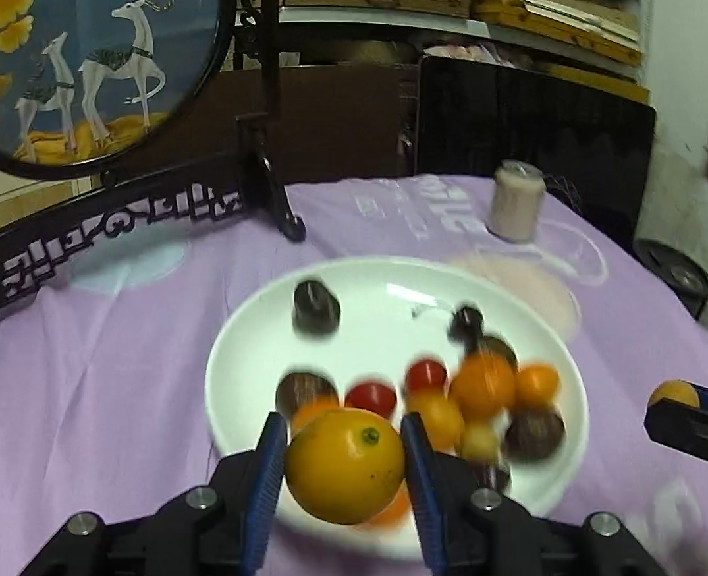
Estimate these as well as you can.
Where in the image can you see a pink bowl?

I can't see the pink bowl here.

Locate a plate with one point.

(237, 356)

